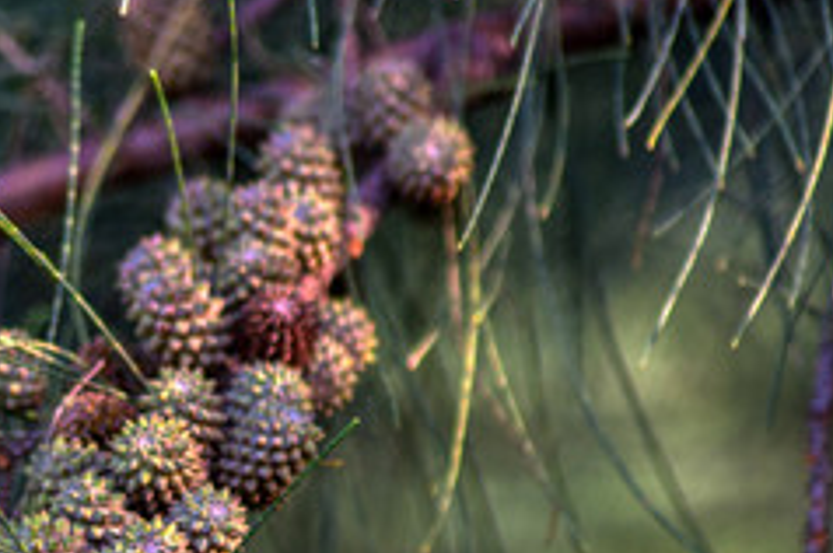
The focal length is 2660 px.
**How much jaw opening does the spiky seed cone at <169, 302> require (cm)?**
1.2

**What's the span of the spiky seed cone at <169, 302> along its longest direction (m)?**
0.019

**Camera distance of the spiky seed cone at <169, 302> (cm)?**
36.7

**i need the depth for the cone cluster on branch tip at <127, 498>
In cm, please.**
35.0

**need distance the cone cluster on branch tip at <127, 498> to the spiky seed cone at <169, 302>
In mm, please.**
33

